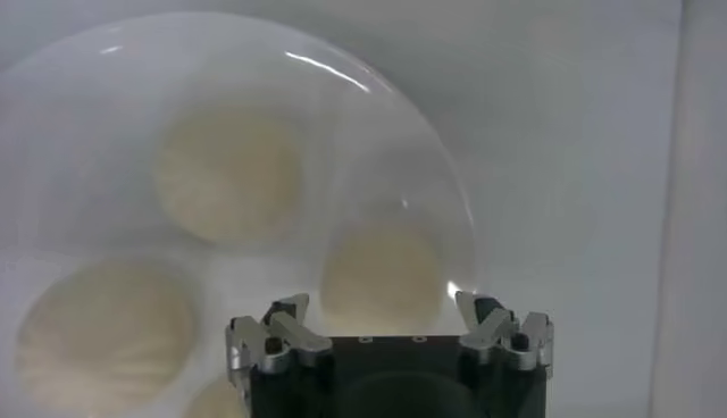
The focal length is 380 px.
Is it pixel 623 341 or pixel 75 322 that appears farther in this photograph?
pixel 623 341

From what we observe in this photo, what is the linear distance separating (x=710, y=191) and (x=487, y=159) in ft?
0.646

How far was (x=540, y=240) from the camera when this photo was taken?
0.293 metres

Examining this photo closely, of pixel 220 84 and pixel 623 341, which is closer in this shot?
pixel 220 84

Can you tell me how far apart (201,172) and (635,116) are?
342mm

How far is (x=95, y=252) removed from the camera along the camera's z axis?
208 millimetres

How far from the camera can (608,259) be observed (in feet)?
1.023

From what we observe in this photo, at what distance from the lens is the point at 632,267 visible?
0.319 meters

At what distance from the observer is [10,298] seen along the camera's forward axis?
19.8 centimetres

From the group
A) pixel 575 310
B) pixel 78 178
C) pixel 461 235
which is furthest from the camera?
pixel 575 310

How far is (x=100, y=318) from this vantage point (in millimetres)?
210

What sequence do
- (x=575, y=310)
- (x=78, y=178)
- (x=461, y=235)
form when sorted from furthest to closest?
(x=575, y=310) → (x=461, y=235) → (x=78, y=178)

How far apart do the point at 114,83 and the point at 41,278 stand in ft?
0.371

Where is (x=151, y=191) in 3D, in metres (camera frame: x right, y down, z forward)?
(-0.123, -0.014, 0.214)

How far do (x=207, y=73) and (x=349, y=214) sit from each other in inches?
4.57

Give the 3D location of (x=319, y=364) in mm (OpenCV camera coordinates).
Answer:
(-18, 58, 147)

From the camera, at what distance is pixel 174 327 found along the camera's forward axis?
0.221 m

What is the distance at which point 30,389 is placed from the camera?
20.3 centimetres

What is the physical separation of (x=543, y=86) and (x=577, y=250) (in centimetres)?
13.3

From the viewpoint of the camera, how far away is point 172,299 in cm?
22.0

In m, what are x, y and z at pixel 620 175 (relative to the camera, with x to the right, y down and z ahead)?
(0.213, -0.034, 0.311)

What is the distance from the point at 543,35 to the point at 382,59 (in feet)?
0.439
